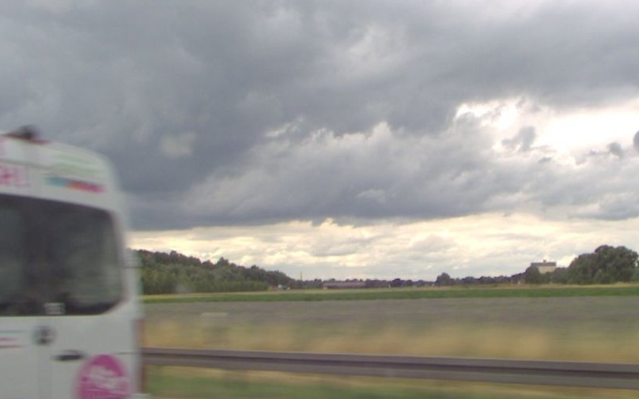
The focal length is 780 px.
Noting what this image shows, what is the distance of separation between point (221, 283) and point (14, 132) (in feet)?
5.38

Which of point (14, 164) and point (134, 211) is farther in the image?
point (134, 211)

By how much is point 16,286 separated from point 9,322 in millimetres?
186

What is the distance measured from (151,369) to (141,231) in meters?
0.80

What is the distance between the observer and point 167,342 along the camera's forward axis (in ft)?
15.8

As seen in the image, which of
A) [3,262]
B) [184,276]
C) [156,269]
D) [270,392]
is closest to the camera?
[3,262]

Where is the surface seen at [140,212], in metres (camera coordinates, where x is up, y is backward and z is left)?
(-0.08, -4.79, 1.08)

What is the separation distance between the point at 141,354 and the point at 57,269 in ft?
7.11

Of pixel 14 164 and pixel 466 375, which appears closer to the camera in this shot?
pixel 14 164

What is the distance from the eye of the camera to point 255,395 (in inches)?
466

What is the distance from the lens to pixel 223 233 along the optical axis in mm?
5657

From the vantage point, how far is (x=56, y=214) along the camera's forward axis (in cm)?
658

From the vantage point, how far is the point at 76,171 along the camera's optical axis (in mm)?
4521

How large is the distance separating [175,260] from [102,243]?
1.02m

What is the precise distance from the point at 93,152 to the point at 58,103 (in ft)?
1.03

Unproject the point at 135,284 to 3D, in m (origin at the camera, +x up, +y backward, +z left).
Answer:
(-0.49, -4.64, 1.08)

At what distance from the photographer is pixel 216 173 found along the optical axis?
5.41 meters

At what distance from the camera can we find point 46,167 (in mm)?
4379

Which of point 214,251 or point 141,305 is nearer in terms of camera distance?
point 141,305

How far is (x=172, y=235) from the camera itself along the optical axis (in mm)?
5659

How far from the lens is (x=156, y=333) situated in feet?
15.6

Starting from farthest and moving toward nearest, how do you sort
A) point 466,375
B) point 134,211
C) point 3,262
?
point 466,375, point 134,211, point 3,262

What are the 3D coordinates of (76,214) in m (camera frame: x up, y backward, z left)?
(-0.13, -6.48, 1.97)
